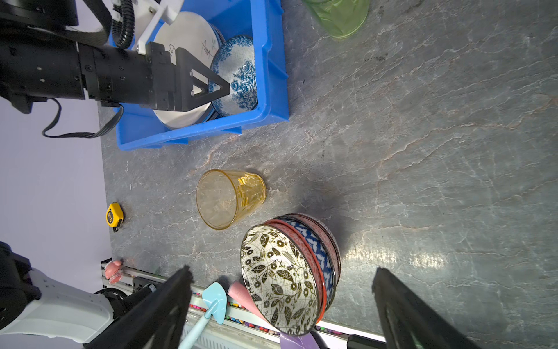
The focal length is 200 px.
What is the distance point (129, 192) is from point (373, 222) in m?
0.660

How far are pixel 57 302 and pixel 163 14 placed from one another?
17.27 inches

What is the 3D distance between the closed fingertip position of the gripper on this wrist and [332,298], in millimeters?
159

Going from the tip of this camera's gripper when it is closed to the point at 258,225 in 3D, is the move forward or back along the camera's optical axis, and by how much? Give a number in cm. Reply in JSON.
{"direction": "forward", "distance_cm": 13.4}

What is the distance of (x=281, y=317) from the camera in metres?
0.236

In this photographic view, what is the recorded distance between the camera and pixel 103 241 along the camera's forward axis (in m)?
0.671

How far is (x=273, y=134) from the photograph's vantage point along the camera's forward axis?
341 millimetres

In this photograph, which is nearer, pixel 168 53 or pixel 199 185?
pixel 168 53

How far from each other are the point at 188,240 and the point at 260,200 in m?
0.246

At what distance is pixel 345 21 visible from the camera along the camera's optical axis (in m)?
0.239

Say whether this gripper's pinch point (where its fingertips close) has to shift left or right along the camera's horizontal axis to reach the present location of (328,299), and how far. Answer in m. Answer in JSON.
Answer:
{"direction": "right", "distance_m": 0.049}

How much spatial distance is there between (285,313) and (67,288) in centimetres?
38.5

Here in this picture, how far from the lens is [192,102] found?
9.74 inches

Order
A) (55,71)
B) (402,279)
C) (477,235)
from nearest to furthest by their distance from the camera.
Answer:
1. (55,71)
2. (477,235)
3. (402,279)

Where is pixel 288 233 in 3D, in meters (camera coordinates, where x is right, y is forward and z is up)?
(0.007, 0.210, -0.065)

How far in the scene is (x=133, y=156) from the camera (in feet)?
1.841

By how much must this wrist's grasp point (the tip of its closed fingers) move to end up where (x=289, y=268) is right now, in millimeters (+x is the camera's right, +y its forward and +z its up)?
(11, 175, -78)

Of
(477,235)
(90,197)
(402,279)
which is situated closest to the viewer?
(477,235)

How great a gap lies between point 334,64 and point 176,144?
385 mm

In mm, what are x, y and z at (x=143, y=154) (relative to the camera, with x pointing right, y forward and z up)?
(-380, 536, 35)

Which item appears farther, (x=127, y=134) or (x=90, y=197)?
(x=90, y=197)

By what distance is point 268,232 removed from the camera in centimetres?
26.2

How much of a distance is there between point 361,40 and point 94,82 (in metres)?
0.320

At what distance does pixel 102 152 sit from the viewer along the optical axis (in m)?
0.654

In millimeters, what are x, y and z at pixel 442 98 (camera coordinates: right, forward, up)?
(190, 232, 77)

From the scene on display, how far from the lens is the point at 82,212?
2.051ft

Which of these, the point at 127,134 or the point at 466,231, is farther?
the point at 127,134
